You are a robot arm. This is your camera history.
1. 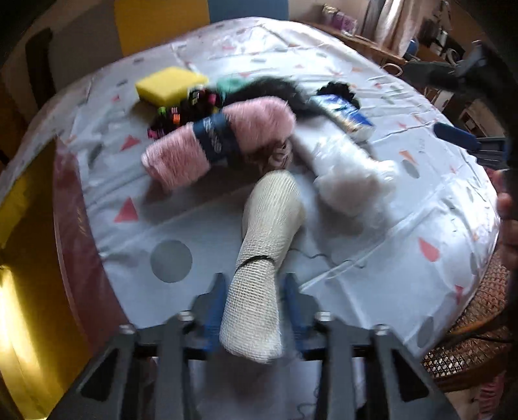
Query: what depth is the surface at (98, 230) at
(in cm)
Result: 13.5 cm
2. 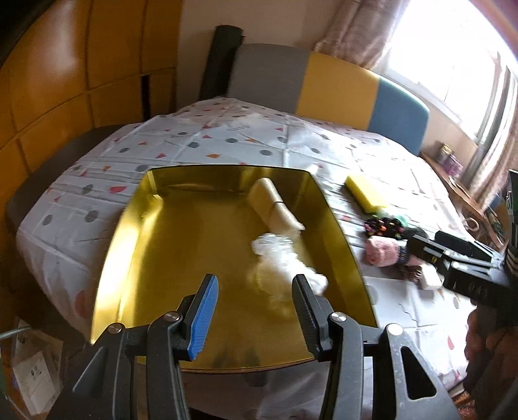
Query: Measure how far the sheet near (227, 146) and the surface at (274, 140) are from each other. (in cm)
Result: 13.6 cm
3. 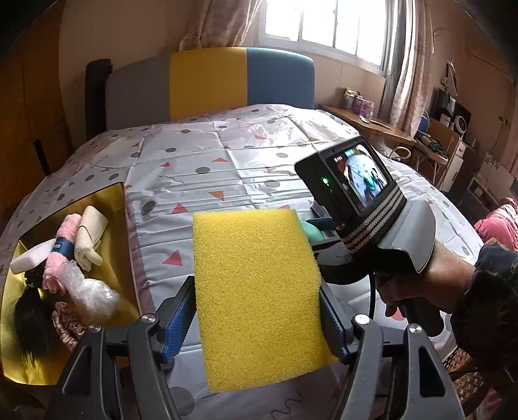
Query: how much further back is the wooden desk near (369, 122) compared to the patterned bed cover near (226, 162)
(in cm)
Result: 48.3 cm
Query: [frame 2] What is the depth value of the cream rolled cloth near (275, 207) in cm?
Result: 25.8 cm
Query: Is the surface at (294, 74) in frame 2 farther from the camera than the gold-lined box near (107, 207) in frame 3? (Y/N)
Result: Y
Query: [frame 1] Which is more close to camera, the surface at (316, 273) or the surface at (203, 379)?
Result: The surface at (203, 379)
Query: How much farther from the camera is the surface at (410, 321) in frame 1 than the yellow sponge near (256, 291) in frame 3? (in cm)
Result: 2.3 cm
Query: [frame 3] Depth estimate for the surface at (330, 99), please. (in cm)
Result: 115.6 cm
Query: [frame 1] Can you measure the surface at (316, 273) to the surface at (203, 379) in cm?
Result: 10.8 cm
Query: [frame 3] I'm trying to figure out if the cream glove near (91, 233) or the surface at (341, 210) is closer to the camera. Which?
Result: The surface at (341, 210)
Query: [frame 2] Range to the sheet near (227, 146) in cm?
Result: 45.9 cm
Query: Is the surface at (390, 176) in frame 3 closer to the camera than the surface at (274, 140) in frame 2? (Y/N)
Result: Y
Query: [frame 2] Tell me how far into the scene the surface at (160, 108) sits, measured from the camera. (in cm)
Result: 102.3 cm
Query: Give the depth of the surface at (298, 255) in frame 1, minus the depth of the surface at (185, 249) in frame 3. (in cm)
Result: -10.4 cm
